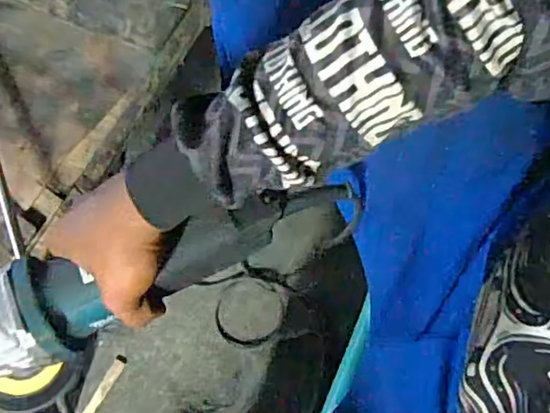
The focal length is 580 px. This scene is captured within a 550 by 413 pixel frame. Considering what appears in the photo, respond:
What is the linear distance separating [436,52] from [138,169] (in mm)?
372

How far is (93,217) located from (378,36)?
20.4 cm

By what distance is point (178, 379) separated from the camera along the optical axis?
0.88 m

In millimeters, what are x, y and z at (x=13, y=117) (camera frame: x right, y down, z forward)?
(-276, -93, 596)

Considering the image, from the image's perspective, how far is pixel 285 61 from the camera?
32.0cm

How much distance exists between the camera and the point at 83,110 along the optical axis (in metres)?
0.60

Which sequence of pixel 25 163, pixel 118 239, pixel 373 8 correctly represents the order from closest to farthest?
1. pixel 373 8
2. pixel 118 239
3. pixel 25 163

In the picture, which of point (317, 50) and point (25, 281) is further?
point (25, 281)

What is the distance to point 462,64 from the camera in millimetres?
304

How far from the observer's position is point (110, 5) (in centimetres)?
64.5

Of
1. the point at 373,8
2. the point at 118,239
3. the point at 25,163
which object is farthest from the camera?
the point at 25,163

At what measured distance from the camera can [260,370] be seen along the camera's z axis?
0.89 metres

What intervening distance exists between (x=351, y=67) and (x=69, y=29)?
17.29 inches

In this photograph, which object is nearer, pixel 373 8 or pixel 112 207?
pixel 373 8

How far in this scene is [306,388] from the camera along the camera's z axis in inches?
35.05

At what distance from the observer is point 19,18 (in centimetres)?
63.9

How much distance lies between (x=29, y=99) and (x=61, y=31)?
0.284 ft

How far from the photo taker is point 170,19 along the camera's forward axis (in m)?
0.65

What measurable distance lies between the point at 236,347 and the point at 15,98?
49.2 cm

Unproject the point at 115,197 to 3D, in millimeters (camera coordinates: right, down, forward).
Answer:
(-102, -6, 366)

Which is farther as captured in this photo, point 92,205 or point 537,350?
point 92,205

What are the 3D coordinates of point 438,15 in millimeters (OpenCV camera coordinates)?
(77, -91, 294)

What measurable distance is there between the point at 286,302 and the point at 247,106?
0.63 metres
